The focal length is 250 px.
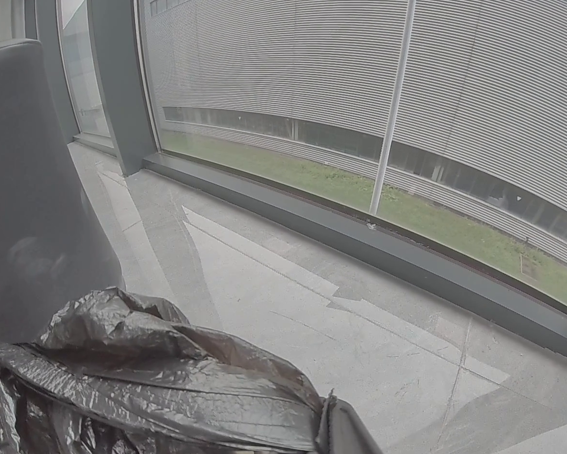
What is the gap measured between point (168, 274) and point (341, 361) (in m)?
0.356

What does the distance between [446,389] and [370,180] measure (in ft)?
1.287

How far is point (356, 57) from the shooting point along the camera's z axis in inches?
15.31

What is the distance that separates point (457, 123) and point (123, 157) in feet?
3.289

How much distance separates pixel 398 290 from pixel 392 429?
0.233 m

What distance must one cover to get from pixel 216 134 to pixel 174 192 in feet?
0.671

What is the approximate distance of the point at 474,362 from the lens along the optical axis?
27.0 centimetres

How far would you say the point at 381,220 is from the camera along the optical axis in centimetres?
49.5

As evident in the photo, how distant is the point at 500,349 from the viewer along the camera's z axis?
0.910 feet

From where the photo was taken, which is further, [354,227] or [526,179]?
[354,227]

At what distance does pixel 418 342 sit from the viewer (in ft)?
1.025

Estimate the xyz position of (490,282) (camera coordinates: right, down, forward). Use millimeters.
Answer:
(373, 88, 349)

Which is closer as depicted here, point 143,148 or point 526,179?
point 526,179

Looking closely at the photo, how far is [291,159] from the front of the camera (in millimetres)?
583

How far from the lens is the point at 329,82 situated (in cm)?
44.3

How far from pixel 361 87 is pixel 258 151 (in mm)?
307

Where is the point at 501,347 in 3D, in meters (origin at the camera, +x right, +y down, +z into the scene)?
(0.354, 0.185, 0.279)

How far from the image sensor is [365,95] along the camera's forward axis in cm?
41.2

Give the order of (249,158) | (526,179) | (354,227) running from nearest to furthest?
(526,179) → (354,227) → (249,158)

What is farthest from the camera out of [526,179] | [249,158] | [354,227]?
[249,158]

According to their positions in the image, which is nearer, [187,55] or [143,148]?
[187,55]

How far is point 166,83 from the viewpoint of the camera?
735 millimetres

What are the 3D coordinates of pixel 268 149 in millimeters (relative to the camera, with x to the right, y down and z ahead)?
(-39, -188, 612)
